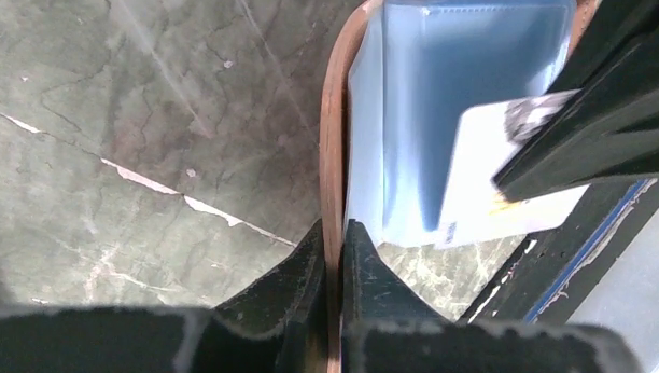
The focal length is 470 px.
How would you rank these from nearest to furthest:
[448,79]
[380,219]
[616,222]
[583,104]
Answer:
[583,104]
[448,79]
[380,219]
[616,222]

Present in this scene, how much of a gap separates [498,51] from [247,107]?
88mm

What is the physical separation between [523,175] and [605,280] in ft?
0.937

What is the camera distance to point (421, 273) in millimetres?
236

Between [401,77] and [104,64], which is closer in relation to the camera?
[104,64]

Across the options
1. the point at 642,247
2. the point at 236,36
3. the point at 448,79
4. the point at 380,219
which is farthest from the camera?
the point at 642,247

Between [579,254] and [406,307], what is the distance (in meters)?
0.281

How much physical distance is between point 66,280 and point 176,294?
3.5 cm

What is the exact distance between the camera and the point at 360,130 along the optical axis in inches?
6.30

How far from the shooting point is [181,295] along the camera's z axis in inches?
6.76

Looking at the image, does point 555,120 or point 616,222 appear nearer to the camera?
point 555,120

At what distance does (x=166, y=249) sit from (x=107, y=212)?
2.4 centimetres

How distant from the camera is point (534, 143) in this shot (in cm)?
12.5

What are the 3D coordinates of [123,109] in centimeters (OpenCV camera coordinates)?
(-5.7, -2.1, 13.1)

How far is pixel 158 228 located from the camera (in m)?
0.154

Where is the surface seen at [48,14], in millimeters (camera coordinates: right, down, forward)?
(-66, -41, 113)

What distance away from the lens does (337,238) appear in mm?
125

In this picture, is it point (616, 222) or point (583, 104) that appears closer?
point (583, 104)

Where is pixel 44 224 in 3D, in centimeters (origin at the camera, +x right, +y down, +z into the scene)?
(-8.0, 1.1, 13.7)

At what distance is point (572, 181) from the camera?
135 millimetres

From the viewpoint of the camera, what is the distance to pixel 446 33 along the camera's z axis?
0.150m

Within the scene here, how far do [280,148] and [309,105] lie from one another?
18 mm

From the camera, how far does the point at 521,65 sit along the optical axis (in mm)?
163
